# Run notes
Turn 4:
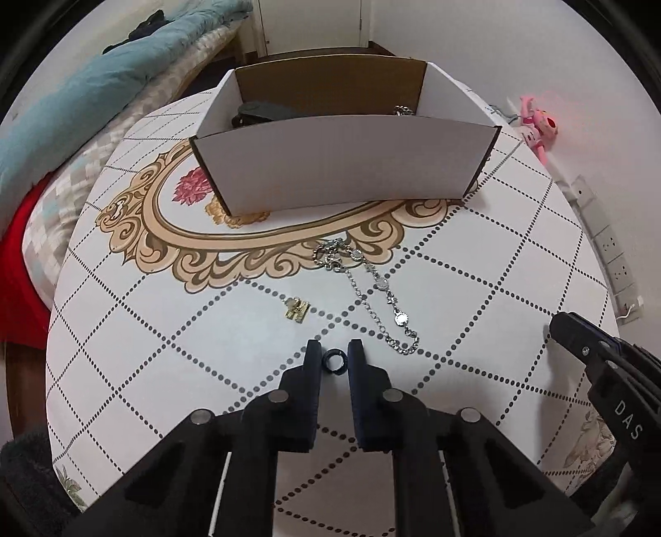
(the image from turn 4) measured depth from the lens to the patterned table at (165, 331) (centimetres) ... 13.4
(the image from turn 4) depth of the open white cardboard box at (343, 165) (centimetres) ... 13.7
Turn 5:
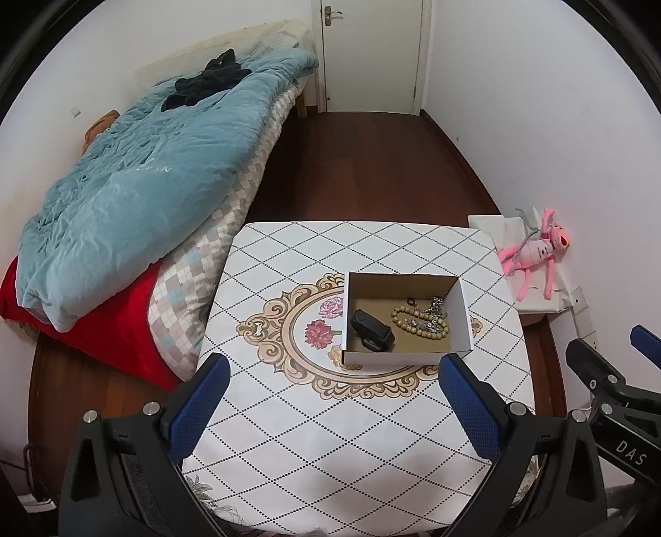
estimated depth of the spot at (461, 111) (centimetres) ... 122.5
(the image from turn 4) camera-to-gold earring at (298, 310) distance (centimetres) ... 14.0
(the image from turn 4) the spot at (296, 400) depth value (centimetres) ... 8.0
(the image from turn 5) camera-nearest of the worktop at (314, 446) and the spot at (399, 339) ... worktop at (314, 446)
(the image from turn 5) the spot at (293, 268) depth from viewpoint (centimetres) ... 46.1
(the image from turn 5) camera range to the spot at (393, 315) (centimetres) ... 40.0
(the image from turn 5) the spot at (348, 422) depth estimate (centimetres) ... 31.8
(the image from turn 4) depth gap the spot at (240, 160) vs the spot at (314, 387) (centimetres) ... 3.2
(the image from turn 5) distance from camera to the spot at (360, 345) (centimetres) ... 37.8
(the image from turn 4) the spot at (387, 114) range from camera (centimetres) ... 21.0
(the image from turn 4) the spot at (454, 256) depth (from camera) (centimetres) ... 15.3
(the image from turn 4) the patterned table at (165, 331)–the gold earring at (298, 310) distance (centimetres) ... 8.8
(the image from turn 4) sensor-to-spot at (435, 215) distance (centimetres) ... 16.6
